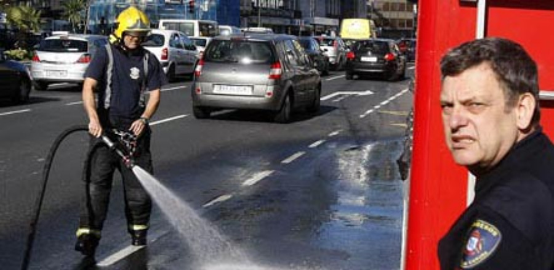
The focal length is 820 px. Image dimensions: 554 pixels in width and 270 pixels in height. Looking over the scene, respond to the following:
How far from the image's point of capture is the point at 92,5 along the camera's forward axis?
69.0m

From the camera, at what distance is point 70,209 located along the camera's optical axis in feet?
26.0

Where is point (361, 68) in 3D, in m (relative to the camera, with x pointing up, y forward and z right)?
(2.68, 33.31, 3.40)

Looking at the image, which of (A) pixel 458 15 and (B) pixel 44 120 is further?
(B) pixel 44 120

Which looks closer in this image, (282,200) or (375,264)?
(375,264)

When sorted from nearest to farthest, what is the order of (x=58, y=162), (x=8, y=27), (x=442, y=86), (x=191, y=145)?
(x=442, y=86)
(x=58, y=162)
(x=191, y=145)
(x=8, y=27)

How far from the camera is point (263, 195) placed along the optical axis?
8867mm

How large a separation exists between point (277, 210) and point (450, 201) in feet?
16.9

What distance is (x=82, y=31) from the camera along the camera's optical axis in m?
69.2

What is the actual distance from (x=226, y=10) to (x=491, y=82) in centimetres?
7639

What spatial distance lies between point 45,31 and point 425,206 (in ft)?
248

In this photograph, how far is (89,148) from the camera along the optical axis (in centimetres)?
629

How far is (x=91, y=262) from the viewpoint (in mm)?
6098

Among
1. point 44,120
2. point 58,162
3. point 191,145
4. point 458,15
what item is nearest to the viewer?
point 458,15

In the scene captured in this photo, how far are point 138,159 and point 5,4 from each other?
47.1 meters

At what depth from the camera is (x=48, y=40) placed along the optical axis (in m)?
23.4

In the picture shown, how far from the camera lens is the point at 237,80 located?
52.0 ft

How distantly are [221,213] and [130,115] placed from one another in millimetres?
1851

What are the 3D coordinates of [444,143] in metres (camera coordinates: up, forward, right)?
(-0.03, 2.93, 0.60)

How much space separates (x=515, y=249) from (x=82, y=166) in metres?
9.18

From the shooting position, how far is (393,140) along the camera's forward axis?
14.3 meters

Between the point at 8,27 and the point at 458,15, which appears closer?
the point at 458,15

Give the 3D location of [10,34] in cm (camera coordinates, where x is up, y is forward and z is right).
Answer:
(699, 5759, -1861)
